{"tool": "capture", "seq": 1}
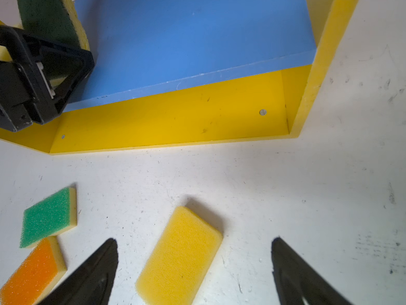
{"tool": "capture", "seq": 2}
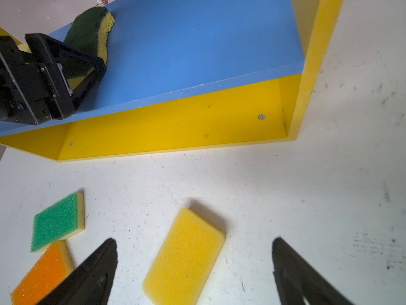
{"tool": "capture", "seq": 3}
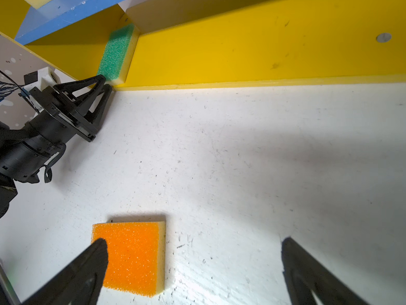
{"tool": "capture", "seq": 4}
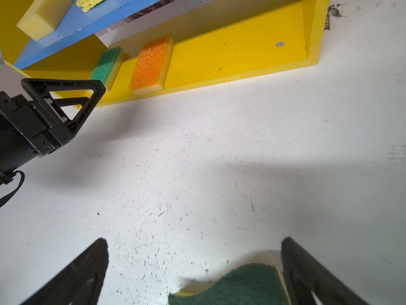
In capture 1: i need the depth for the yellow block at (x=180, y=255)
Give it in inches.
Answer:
8.7 inches
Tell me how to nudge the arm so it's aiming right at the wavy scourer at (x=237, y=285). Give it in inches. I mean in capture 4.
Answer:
right by 1.5 inches, down by 3.3 inches
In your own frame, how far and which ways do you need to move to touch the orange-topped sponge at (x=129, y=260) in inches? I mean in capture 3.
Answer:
left by 3.0 inches, down by 4.8 inches, forward by 2.7 inches
